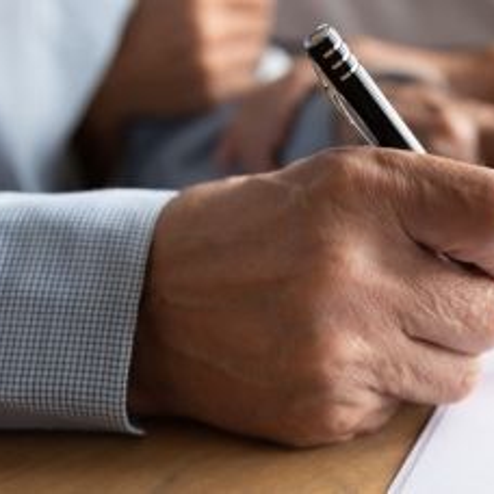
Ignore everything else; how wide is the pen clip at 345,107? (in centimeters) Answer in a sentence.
I'd say 0.4 centimetres.

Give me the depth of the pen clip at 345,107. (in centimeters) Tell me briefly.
Around 68.8 centimetres.

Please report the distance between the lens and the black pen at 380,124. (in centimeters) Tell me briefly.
About 69.2 centimetres from the camera.

